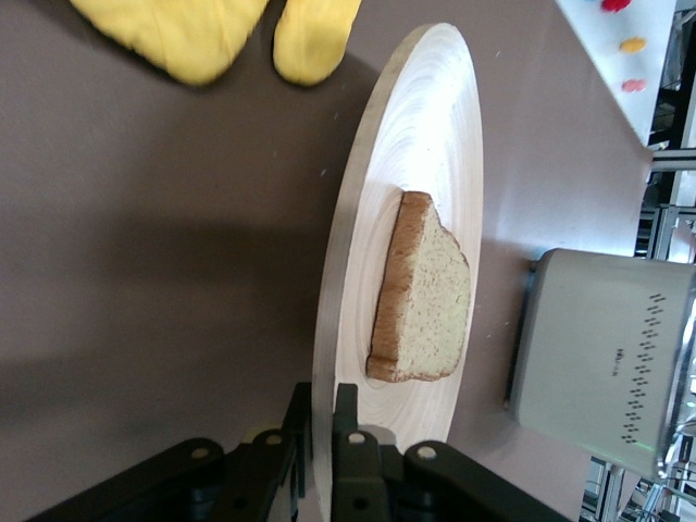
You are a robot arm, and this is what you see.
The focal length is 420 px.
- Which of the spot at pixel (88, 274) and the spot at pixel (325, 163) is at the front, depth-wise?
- The spot at pixel (88, 274)
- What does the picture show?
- A slice of bread rests on a round wooden board on a brownish table, with black gripper fingers at the bottom edge, yellow objects at the top left and a pale device with a row of dark slots on the right.
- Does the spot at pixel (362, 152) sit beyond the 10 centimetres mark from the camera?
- Yes
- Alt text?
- A black gripper by a round wooden board holding a slice of bread.
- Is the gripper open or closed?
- Slightly open, around the board's edge
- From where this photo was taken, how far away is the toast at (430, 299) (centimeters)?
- 27.5 centimetres
